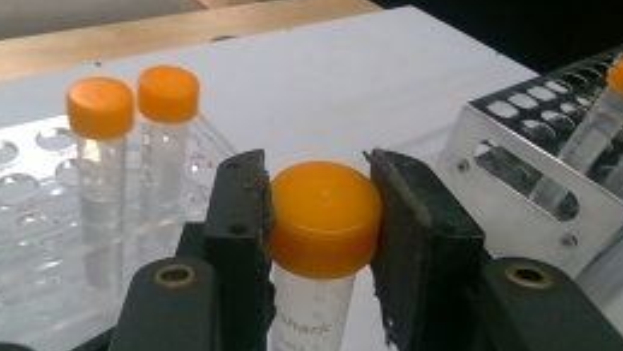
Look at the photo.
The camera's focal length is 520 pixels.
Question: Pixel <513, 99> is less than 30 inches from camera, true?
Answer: Yep

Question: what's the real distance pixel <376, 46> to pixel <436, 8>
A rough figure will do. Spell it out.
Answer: Thirty-six inches

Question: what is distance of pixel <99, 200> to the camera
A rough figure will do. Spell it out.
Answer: Seven inches

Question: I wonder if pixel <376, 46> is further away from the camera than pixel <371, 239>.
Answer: Yep

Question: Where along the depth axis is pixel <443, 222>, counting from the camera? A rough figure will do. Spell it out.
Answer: Three inches

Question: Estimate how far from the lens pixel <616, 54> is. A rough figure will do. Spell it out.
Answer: Seventeen inches

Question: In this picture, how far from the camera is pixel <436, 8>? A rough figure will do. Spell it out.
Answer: Fifty-three inches

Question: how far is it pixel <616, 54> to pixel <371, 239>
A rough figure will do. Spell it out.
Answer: Seventeen inches

